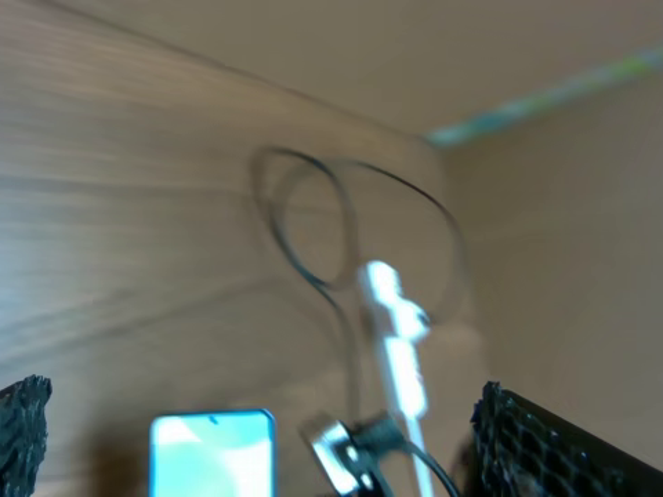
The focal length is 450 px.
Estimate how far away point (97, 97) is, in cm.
39.7
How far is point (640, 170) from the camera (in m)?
0.749
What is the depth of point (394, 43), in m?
0.560
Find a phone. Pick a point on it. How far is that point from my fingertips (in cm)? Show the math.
Where the fingertips would meet: at (266, 408), depth ≈ 9.5 cm
Phone: at (212, 447), depth ≈ 27.3 cm
Ahead = object depth − fingertip depth = 27.3 − 9.5 = 17.8 cm
Right of the fingertips ≈ -3.5 cm
Down from the fingertips ≈ 8.8 cm
Straight-line distance = √(ahead² + right² + down²) = √(17.8² + (-3.5)² + 8.8²) = 20.2 cm
